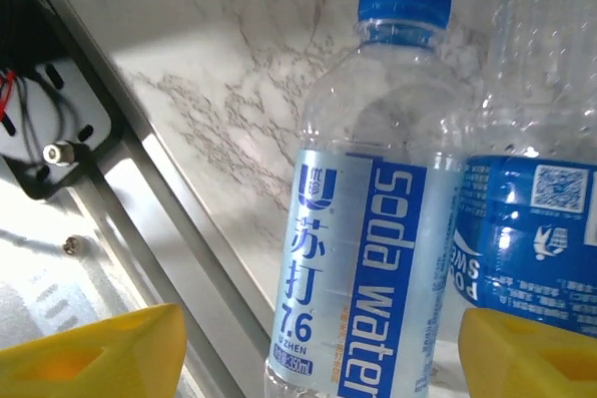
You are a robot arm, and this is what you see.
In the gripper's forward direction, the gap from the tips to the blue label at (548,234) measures 1.8cm.
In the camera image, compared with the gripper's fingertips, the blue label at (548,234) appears higher.
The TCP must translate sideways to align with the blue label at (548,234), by 5.9cm right.
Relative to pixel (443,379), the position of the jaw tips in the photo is higher.
